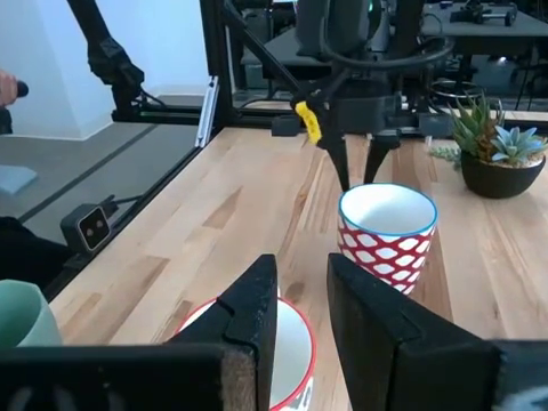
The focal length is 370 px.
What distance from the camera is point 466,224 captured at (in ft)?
1.555

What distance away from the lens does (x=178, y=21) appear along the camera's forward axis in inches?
112.14

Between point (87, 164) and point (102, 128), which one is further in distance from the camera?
point (102, 128)

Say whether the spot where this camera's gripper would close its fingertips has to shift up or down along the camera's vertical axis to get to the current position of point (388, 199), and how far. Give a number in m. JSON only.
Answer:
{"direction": "up", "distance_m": 0.025}

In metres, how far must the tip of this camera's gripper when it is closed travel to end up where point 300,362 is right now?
0.114

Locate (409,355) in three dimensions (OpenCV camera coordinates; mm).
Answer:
(21, 23, 57)

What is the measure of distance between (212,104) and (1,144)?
295.3cm

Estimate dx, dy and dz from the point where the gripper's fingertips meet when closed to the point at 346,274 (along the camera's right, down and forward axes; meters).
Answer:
(0.008, -0.003, -0.020)

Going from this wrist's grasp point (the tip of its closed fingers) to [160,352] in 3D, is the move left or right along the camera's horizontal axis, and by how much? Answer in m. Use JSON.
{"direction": "left", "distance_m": 0.020}

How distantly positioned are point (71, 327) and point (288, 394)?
0.883ft

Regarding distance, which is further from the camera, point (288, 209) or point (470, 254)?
point (288, 209)

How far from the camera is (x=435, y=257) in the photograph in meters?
0.424

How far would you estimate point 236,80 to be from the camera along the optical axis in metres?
0.785

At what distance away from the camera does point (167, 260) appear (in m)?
0.435

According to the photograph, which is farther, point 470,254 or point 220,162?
point 220,162

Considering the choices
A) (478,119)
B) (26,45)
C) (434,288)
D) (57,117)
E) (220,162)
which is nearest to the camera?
(434,288)

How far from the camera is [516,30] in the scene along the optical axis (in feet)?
2.898

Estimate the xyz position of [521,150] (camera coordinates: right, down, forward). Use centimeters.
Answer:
(30.9, -6.9, 46.3)

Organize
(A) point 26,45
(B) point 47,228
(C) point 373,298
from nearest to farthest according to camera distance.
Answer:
(C) point 373,298, (B) point 47,228, (A) point 26,45

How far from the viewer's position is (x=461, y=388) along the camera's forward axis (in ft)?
0.147

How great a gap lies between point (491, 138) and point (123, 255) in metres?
0.488

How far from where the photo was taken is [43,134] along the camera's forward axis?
9.393 feet

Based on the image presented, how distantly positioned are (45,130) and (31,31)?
732 mm

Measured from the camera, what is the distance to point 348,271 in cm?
9.1

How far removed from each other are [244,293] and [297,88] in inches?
28.12

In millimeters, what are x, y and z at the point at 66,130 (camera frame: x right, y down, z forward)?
(-1597, -576, 2816)
